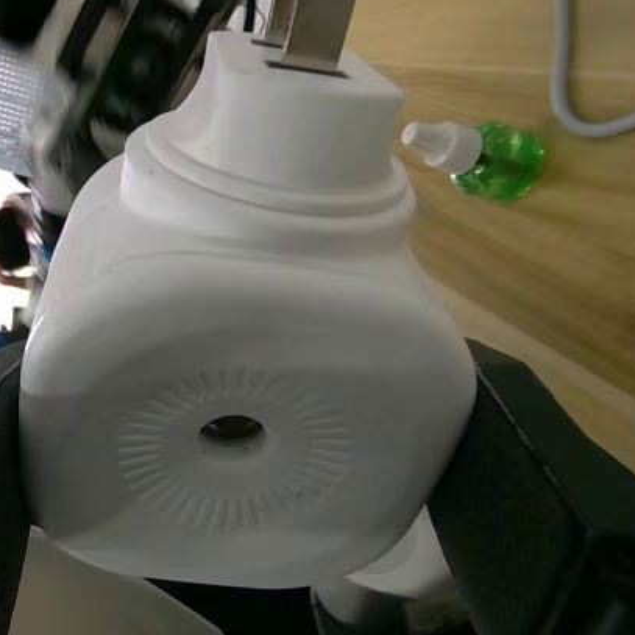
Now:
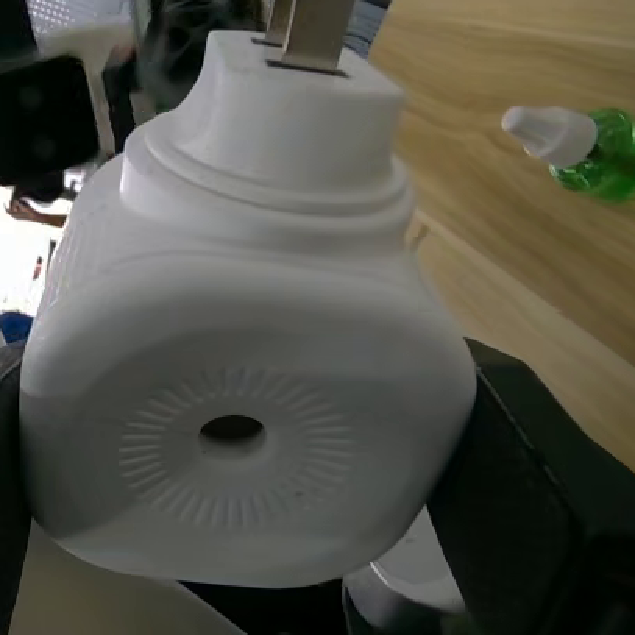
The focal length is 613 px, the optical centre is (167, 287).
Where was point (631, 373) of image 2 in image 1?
[538, 349]
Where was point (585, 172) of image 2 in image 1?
[478, 177]
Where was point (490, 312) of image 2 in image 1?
hidden
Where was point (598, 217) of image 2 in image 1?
[497, 217]
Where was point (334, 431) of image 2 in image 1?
on the gripper
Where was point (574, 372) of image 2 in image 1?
hidden
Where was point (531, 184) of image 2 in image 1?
[441, 196]
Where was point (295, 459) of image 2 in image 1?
on the gripper
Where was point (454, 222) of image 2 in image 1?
hidden
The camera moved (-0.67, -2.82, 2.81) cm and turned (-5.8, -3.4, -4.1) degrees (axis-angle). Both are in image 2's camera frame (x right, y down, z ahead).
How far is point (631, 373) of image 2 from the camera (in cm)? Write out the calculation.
Same point in image 1: (538, 349)
Lens distortion: too large to triangulate
Estimated depth ≈ 31.7 cm
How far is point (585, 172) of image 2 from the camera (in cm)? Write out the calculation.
Same point in image 1: (478, 177)
Lens distortion: too large to triangulate
Estimated depth ≈ 32.3 cm
